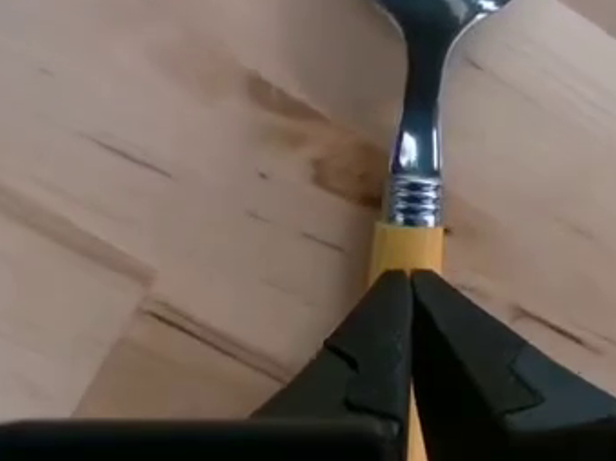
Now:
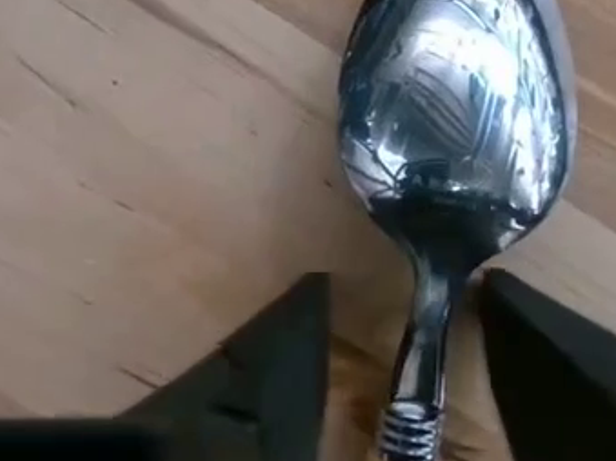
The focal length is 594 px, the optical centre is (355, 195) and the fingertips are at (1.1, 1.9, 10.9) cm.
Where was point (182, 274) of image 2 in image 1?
[147, 46]
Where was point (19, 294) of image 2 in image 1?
out of view
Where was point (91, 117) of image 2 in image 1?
out of view
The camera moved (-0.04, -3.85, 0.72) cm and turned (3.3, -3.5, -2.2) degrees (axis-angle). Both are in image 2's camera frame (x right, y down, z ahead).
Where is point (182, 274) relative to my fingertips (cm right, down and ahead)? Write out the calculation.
In image 1: (147, 46)
Lens distortion: small
Corrected for the turn = (147, 46) rotated by (-3.3, 3.5, 2.2) degrees = (194, 77)
Parallax in y = 77 - 274 = -197 px
Pixels from centre = 77 - 195 = -118 px
Depth = (focal length * move down - pixels from centre * move ahead) / parallax = (594 * (-3.85) - (-118) * 0.72) / (-197) = (-2286.9 - (-84.96)) / (-197) = -2201.94 / (-197) = 11.2 cm
Right of the camera = (x - centre x) * depth / focal length = (182 - 355) * 11.2 / 594 = -3.3 cm
Down from the camera = (y - centre y) * depth / focal length = (274 - 195) * 11.2 / 594 = 1.5 cm
Offset = (right, down, depth) - fingertips = (-3.3, 1.5, 11.2) - (1.1, 1.9, 10.9) = (-4.4, -0.4, 0.3) cm
Is that point where the fingertips would close? maybe
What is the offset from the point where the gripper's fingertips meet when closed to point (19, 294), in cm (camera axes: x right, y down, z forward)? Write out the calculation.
In image 1: out of view, so can't triangulate
Depth by eye ≈ 10.8 cm
Right of the camera = (x - centre x) * depth / focal length = (19 - 355) * 10.8 / 594 = -6.1 cm
Down from the camera = (y - centre y) * depth / focal length = (294 - 195) * 10.8 / 594 = 1.8 cm
Offset = (right, down, depth) - fingertips = (-6.1, 1.8, 10.8) - (1.1, 1.9, 10.9) = (-7.2, -0.1, -0.1) cm
Is that point where the fingertips would close? no
